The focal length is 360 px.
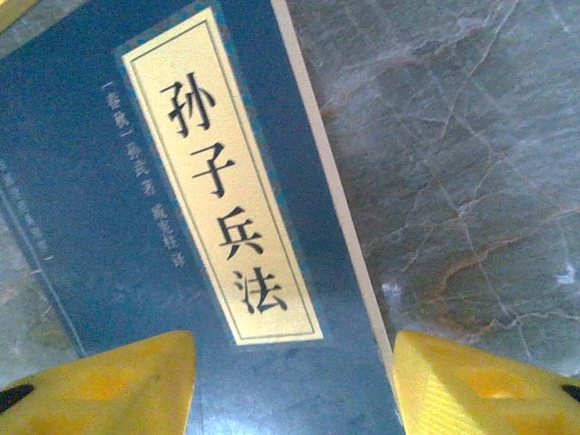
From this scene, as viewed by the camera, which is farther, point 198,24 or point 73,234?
point 73,234

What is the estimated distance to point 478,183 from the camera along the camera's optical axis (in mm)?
85

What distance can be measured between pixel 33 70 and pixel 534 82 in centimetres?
14.8

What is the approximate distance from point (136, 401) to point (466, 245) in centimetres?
8.1

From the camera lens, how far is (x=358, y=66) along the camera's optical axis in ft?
0.281

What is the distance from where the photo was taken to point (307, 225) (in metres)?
0.104

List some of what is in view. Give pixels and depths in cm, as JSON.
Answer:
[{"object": "book", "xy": [136, 227], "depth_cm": 12.6}]

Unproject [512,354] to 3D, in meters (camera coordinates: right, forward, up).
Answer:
(0.059, 0.095, -0.038)

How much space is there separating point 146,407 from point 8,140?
0.413ft

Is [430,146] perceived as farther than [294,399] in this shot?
No

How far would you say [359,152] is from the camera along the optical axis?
0.303 ft

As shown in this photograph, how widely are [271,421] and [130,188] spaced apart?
10.1 cm

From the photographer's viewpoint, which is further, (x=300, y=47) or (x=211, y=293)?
(x=211, y=293)

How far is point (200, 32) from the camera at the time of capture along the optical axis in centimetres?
9.6

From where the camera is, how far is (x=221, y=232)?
0.114 meters

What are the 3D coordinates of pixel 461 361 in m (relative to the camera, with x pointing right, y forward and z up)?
(0.035, 0.073, -0.030)

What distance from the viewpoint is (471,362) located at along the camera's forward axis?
72 mm

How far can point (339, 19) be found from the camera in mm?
84
